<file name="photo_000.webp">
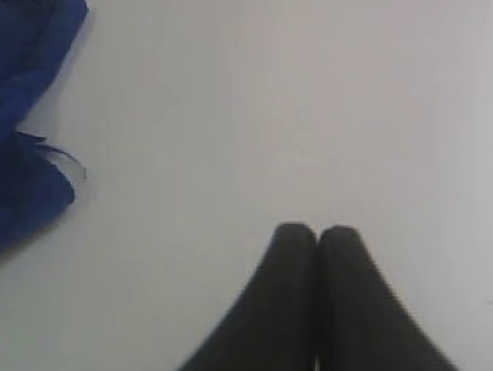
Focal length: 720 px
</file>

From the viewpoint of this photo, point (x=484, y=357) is 29.7 cm away.
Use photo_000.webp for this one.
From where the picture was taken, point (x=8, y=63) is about 43.9 cm away.
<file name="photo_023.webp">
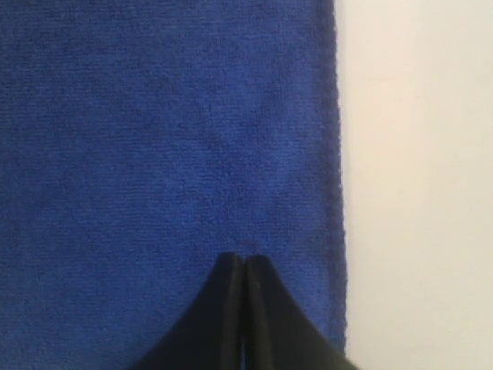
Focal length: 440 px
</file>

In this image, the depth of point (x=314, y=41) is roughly 14.1 cm.
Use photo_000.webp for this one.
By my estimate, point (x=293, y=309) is 9.1 cm from the camera.
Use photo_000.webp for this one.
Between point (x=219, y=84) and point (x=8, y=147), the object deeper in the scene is point (x=219, y=84).
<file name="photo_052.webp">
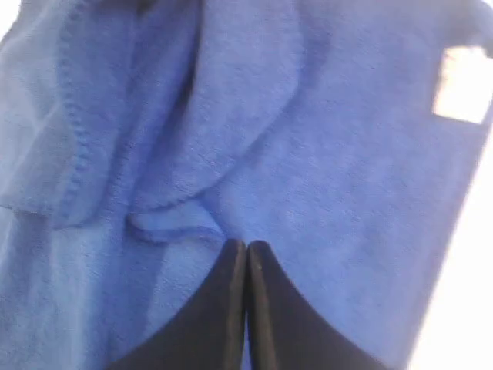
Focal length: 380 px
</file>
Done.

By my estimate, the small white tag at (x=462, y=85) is 14.9 cm from the camera.
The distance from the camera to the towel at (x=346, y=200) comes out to 16.2 cm.
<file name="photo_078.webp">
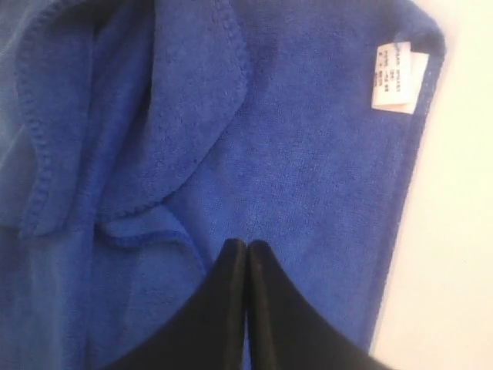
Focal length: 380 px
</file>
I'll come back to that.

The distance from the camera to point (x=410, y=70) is 15.7 cm.
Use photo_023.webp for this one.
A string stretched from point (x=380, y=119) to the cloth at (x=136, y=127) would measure 7.8 cm.
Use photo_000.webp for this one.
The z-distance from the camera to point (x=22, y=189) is 36.0 cm.
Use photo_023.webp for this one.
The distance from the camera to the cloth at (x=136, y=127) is 14.1 cm.
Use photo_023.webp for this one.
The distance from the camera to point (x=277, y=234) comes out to 13.9 cm.
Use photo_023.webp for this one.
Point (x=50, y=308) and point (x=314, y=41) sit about 12.0 cm from each other.
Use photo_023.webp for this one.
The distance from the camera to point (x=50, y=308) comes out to 14.4 cm.
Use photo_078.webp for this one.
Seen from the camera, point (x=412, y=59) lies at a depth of 15.7 cm.
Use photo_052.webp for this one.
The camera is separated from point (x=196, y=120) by 16.8 cm.
